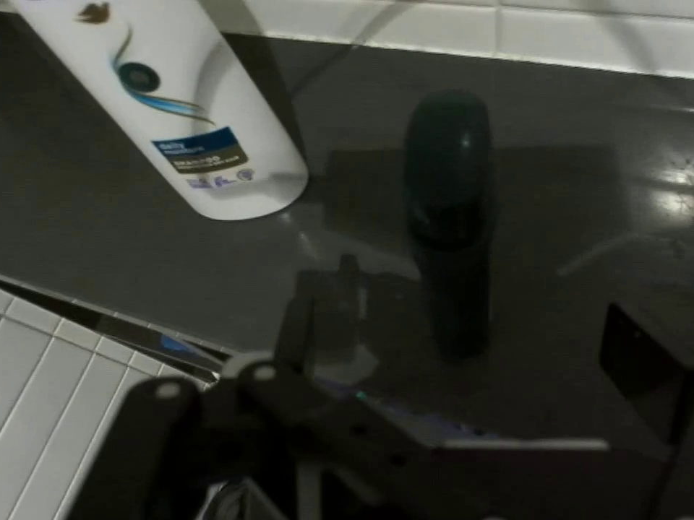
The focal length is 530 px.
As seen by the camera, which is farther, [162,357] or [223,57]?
[162,357]

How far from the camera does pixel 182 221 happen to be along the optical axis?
1.080 ft

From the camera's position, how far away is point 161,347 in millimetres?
647

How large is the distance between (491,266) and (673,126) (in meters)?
0.128

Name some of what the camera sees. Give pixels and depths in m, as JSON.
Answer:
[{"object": "black bottle", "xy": [448, 232], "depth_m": 0.141}]

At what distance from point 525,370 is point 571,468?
0.165 metres

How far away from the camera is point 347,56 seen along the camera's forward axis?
359 mm

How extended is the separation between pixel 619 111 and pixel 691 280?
10.5 centimetres

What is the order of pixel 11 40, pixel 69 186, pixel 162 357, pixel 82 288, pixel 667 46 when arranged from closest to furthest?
pixel 667 46 < pixel 82 288 < pixel 69 186 < pixel 11 40 < pixel 162 357

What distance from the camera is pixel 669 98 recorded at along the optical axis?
290 mm

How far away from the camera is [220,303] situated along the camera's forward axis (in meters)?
0.298

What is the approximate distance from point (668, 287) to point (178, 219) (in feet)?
0.893

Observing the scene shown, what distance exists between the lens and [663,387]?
0.128m

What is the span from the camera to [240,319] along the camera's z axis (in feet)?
0.955

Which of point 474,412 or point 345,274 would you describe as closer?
point 474,412

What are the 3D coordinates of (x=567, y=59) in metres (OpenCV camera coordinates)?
(0.129, -0.118, 0.308)

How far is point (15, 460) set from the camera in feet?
2.148

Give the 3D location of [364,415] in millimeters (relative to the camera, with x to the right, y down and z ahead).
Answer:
(3, 27, 93)
